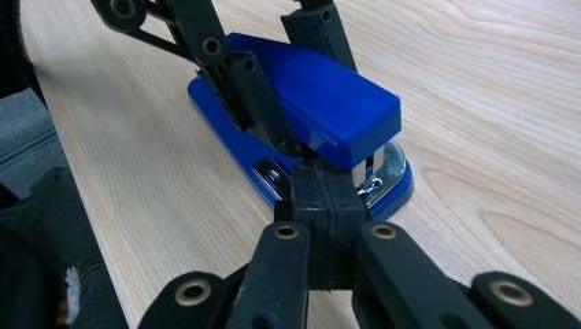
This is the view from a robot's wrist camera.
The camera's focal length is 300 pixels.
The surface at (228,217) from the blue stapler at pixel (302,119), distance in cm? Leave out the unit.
6.6
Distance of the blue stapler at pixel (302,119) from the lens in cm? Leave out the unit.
8.8
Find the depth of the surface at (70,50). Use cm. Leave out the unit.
25.0
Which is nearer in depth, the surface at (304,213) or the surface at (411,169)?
surface at (304,213)
